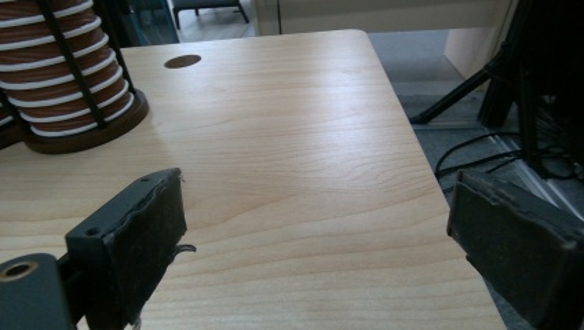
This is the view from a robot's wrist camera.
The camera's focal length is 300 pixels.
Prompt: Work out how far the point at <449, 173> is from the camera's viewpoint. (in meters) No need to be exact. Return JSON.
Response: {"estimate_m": 1.14}

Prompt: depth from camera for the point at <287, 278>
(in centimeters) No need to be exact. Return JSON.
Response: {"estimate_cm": 14}

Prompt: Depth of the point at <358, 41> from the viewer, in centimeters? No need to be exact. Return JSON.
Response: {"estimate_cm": 40}

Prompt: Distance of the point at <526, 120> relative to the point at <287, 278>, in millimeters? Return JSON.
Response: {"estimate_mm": 1375}

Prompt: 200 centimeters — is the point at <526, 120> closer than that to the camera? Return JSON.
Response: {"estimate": true}

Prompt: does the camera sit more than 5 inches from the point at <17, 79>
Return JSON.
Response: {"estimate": true}

